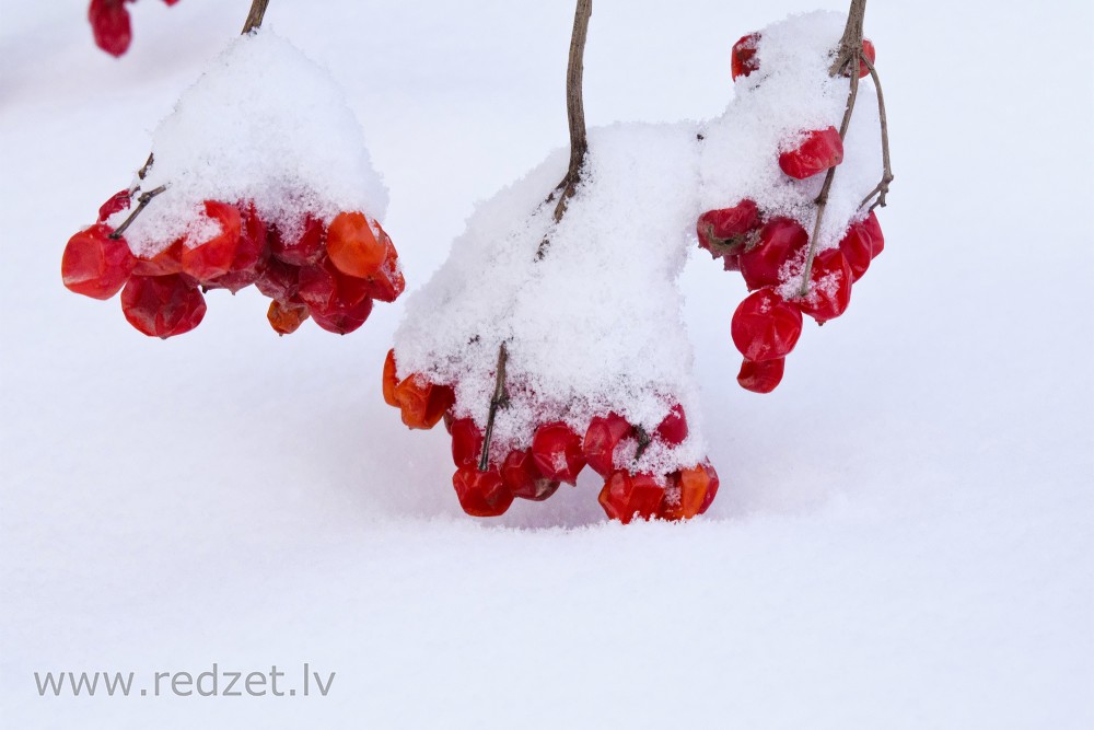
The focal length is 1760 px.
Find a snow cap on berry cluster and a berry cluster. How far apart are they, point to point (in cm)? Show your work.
Snow cap on berry cluster: pixel (572, 298), depth ~ 23.0 cm
Berry cluster: pixel (786, 254), depth ~ 22.8 cm
Difference across the image ~ 2.8 cm
Depth difference = 23.0 - 22.8 = 0.2 cm
Distance = sqrt(difference across the image**2 + depth difference**2) = sqrt(2.8**2 + 0.2**2) = 2.8 cm
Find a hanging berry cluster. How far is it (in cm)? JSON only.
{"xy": [239, 263], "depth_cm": 21.4}
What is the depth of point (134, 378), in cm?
27.5
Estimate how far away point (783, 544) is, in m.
0.21
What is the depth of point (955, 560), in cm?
20.7
